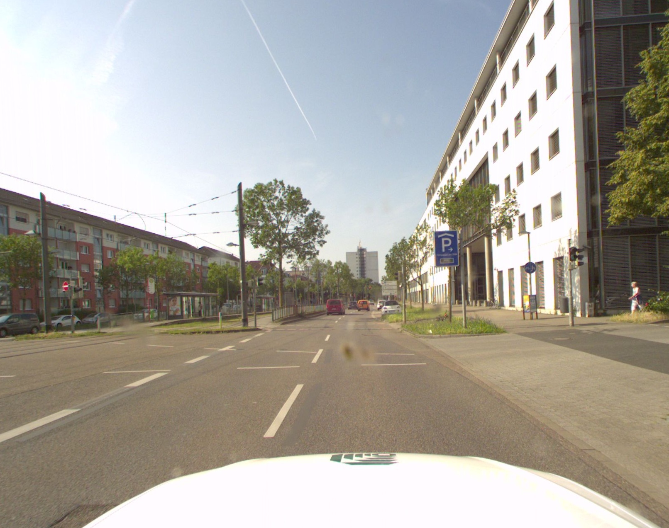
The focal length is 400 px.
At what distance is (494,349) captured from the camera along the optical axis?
11.3 metres

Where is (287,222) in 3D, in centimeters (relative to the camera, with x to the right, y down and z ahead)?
(-413, -366, 3752)

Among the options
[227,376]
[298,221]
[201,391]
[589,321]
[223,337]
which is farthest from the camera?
[298,221]

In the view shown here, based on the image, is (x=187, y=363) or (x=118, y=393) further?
(x=187, y=363)

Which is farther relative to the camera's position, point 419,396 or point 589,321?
point 589,321

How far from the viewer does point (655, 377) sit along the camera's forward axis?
6.50 metres

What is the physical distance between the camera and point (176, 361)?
36.3 ft

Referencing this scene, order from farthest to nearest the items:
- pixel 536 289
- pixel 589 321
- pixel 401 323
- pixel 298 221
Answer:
pixel 298 221 → pixel 536 289 → pixel 401 323 → pixel 589 321

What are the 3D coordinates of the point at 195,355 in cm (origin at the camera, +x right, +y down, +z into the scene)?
(-416, 276, 1222)

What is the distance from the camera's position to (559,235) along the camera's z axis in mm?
21749

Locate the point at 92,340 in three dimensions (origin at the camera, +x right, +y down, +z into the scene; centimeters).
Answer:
(-1111, 354, 1903)

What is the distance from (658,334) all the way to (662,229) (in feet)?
34.4

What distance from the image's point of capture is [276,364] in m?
9.90

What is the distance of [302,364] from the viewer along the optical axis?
32.7ft

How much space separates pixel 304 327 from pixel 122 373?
632 inches

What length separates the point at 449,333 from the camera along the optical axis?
16017 millimetres

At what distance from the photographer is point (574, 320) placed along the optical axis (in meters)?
17.5

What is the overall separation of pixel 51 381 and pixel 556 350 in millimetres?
11693

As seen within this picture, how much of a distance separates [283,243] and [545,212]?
22.4 m

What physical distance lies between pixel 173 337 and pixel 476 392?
1632 cm

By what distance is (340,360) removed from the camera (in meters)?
10.4

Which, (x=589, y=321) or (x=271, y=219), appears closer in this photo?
(x=589, y=321)

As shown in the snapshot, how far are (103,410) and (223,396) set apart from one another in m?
1.70
